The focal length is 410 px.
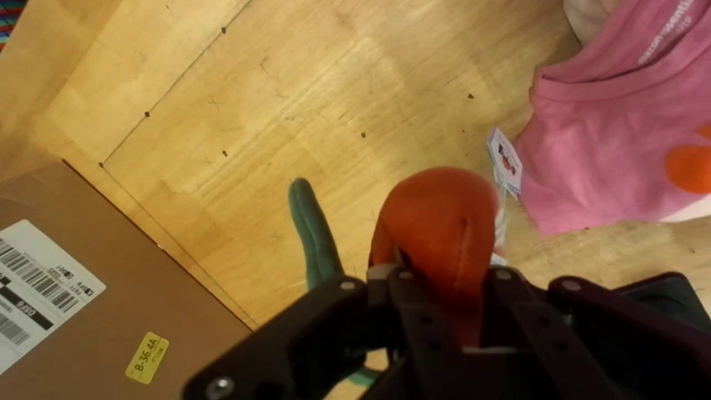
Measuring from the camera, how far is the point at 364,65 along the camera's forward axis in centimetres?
32.2

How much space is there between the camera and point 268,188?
0.405 meters

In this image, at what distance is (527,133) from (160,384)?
407mm

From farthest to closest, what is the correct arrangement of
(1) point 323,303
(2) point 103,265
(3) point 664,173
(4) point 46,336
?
(2) point 103,265 > (4) point 46,336 > (3) point 664,173 > (1) point 323,303

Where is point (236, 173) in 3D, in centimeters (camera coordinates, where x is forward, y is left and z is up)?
(40.6, 12.0, 2.9)

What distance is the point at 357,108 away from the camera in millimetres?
340

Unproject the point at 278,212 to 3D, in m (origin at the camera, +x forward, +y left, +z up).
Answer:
(0.415, 0.081, -0.010)

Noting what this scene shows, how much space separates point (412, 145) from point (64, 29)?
0.345 metres

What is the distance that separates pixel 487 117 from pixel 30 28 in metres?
0.436

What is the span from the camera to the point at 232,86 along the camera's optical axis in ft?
1.190

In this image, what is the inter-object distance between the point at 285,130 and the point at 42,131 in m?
0.299

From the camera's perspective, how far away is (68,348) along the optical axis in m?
0.364

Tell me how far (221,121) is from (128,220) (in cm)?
19.8

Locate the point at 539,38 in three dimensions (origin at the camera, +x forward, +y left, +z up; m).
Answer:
(0.281, -0.126, 0.113)

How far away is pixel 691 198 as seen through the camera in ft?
0.798

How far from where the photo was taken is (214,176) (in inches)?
16.37

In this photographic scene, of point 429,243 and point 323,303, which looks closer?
point 323,303

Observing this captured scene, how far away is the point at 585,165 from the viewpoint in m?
0.271

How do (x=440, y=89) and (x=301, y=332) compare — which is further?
(x=440, y=89)

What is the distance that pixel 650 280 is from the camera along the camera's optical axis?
0.337 meters

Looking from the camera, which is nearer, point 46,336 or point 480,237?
point 480,237

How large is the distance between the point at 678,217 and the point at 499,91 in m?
0.146

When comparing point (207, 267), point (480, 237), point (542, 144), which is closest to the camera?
point (480, 237)
